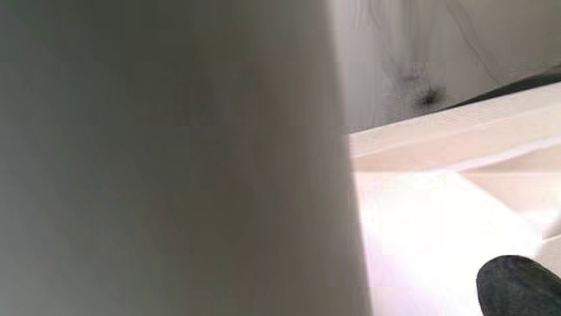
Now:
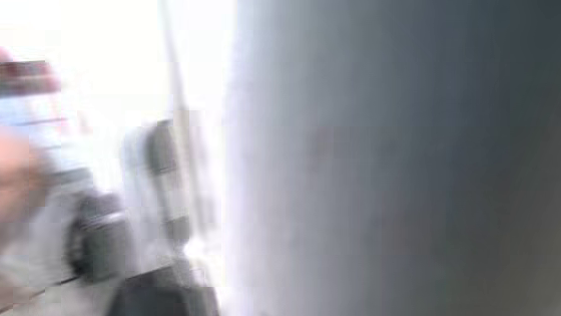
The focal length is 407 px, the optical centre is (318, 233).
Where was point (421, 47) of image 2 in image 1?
out of view
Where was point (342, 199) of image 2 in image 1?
out of view
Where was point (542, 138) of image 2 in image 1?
out of view
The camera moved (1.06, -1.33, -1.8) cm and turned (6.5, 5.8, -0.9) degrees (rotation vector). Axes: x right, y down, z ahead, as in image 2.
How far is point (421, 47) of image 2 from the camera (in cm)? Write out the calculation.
In image 1: out of view, so can't triangulate
Depth by eye ≈ 4.1 cm
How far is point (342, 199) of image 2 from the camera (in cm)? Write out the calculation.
In image 1: out of view, so can't triangulate
Depth by eye ≈ 4.7 cm
